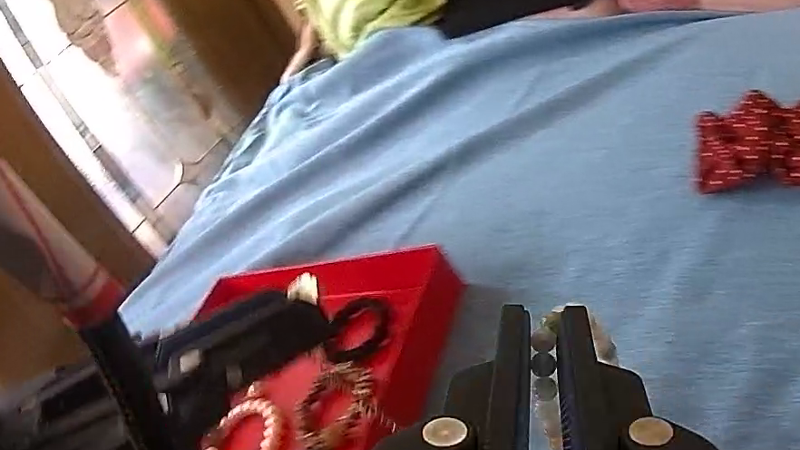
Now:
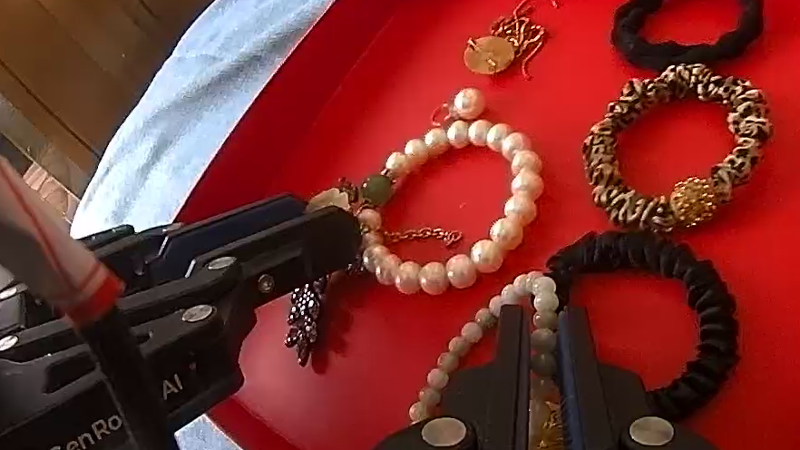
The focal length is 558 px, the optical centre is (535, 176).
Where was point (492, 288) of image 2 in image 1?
out of view
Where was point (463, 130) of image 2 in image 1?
[253, 404]
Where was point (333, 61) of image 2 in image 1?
hidden
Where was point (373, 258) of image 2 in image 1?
out of view
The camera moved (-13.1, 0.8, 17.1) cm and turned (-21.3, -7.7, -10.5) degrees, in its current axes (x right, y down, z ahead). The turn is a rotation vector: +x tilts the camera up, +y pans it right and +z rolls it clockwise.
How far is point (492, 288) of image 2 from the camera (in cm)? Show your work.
Match in image 1: out of view, so can't triangulate
Depth ≈ 16.3 cm
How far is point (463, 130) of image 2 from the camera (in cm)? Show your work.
Match in image 1: (253, 404)
Lens distortion: too large to triangulate
Depth ≈ 20.0 cm
